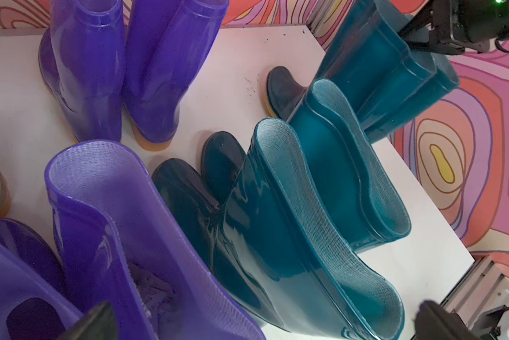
Using the gripper's own axes, the move from the fingertips to the translucent purple rubber boot at (179,0) is 9.2 centimetres left, 7.0 centimetres up and 30.2 centimetres forward.
The gap from the gripper tips to the dark teal rain boot at (265,237) is around 15.2 centimetres.
